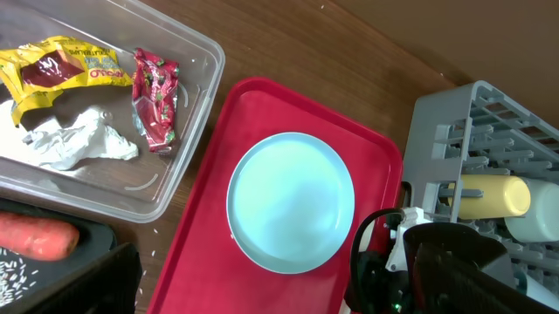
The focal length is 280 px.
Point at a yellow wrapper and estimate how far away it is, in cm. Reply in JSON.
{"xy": [61, 69], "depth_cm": 26.9}
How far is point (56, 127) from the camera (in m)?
0.299
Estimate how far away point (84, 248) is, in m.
0.300
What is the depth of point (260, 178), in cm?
37.9
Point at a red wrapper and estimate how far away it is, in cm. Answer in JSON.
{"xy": [155, 96], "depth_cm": 32.8}
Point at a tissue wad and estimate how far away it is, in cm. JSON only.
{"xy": [74, 139], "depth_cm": 29.5}
